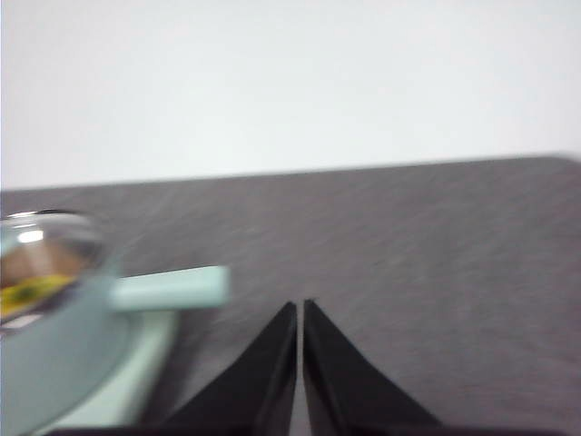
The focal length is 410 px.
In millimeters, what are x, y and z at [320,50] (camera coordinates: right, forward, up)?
(36, 665, 269)

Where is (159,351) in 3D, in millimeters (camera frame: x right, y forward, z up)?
(-115, 342, -113)

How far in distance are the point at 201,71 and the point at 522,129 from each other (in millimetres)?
557

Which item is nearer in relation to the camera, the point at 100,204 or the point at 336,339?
the point at 336,339

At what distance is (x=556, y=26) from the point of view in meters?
0.636

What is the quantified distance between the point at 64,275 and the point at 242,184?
41.3 centimetres

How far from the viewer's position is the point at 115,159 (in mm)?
761

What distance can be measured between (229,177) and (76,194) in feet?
0.899

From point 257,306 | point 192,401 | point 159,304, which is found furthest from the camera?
point 257,306

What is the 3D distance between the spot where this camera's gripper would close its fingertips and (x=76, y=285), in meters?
0.205

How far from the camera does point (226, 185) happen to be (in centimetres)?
73.1

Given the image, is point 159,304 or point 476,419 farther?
point 476,419

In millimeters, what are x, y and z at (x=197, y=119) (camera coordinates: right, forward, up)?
(-177, 723, 172)

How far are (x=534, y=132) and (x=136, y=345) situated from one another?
707 millimetres

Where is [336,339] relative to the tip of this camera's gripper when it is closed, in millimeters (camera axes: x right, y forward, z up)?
(8, -27, 1)

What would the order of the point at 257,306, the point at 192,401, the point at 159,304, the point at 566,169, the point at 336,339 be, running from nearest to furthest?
the point at 192,401
the point at 336,339
the point at 159,304
the point at 257,306
the point at 566,169

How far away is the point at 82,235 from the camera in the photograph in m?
0.338

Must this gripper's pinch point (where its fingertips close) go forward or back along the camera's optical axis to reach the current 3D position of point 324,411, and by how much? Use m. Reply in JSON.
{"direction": "back", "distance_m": 0.037}

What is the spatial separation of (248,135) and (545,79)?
503 mm

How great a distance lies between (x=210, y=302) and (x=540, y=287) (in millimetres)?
352

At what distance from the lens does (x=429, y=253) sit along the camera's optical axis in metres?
0.504

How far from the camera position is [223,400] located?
0.073m

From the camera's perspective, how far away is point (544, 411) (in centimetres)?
31.5

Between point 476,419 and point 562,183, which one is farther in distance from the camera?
point 562,183

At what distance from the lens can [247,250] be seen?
54.5 centimetres

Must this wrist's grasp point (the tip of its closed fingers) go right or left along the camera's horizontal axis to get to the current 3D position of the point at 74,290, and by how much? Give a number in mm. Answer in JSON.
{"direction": "left", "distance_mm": 145}

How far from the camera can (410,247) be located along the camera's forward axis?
51.9 centimetres
